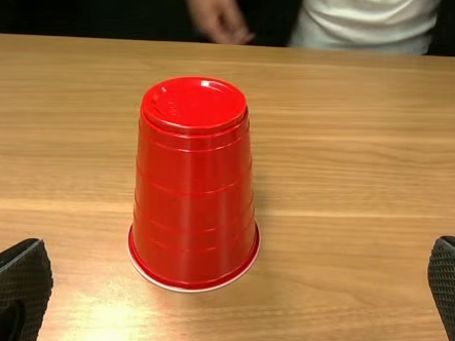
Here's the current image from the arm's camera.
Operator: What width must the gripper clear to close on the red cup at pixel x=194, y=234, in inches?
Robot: roughly 2.8 in
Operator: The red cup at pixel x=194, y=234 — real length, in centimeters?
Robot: roughly 13.6 cm
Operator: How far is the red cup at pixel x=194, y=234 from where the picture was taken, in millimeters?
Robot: roughly 240 mm
